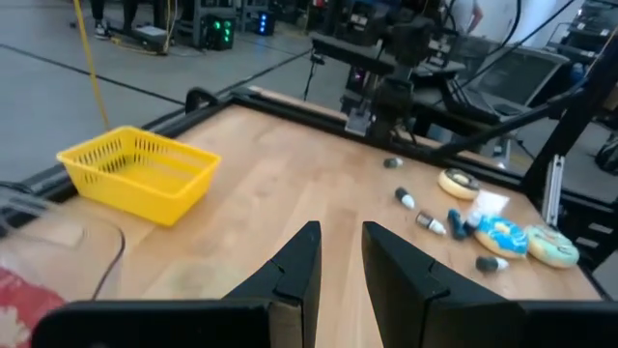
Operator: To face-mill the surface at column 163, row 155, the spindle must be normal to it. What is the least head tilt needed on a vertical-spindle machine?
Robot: approximately 82°
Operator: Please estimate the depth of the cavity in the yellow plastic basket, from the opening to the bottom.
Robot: approximately 5.4 cm
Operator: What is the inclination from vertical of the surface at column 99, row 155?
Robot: approximately 12°
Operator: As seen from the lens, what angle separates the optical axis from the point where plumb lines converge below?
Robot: approximately 60°
